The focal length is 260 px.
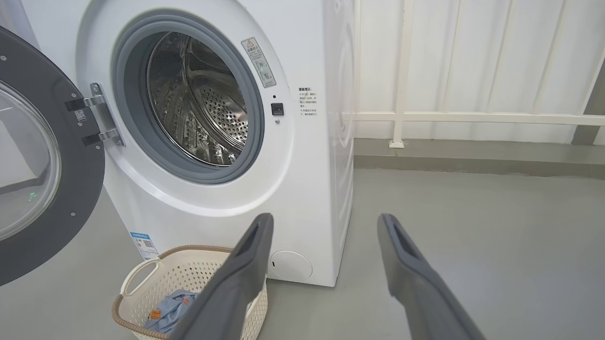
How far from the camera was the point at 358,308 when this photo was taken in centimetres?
58.7

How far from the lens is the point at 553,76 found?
38.14 inches

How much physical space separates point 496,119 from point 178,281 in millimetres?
1292

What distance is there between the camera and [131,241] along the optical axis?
0.897 metres

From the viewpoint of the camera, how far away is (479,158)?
3.560 feet

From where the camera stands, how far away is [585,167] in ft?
3.132

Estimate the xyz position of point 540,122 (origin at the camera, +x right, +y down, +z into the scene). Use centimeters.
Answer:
(98.6, -20.0, 103.2)

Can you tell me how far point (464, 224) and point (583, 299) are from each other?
0.330 metres

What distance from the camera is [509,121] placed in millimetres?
1067

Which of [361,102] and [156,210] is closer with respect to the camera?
[156,210]

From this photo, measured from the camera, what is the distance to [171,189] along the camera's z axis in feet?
2.060

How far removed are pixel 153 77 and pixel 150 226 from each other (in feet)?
1.209

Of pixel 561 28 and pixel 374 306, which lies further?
pixel 561 28

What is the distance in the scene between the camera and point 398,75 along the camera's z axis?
1123mm

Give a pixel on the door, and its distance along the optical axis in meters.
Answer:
(23, 163), 0.456 meters

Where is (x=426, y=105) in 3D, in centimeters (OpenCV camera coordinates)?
(56.4, -29.1, 118.2)

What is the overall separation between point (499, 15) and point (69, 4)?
128.2 centimetres

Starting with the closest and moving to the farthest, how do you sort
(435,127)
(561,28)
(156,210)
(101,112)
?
(101,112) → (156,210) → (561,28) → (435,127)
